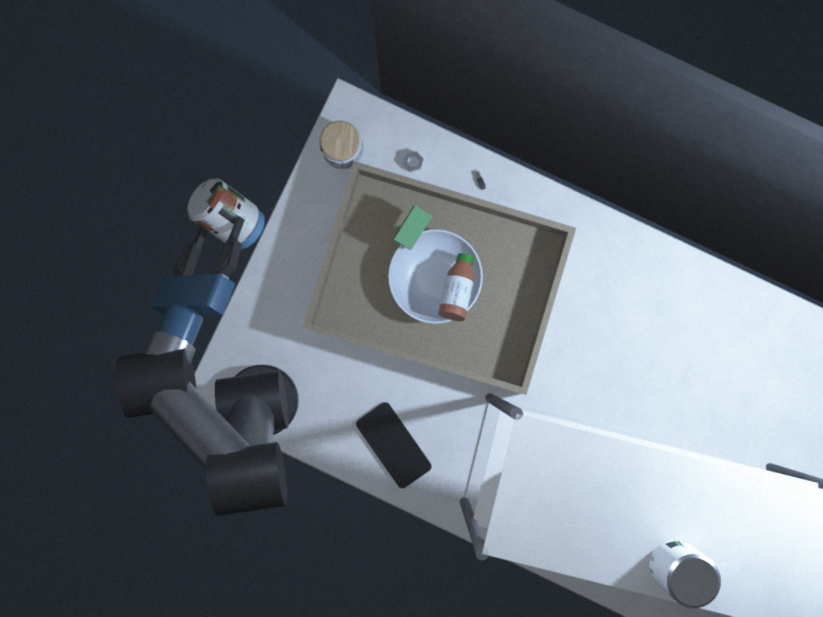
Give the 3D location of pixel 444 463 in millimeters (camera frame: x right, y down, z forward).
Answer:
(59, 273, 2245)

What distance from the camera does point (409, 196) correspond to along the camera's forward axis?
7.410 feet

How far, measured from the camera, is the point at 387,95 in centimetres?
309.9

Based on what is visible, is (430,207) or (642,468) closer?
(642,468)

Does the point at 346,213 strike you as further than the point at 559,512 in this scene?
Yes

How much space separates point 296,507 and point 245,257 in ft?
2.032

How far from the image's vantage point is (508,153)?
10.176 ft

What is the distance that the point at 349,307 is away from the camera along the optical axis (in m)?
2.252

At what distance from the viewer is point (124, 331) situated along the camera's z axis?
10.156 feet

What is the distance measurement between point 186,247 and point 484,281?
525mm

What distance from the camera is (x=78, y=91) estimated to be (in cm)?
311.6

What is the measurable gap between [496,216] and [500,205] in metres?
0.073

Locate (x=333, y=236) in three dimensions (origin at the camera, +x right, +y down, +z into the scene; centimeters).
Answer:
(-13.5, -12.4, 218.4)

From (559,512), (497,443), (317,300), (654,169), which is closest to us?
(559,512)

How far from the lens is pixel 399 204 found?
225.8cm

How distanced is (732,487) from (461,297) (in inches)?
25.70

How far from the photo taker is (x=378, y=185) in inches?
88.95

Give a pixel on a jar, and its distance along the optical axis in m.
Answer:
[223,212], 2.043 m
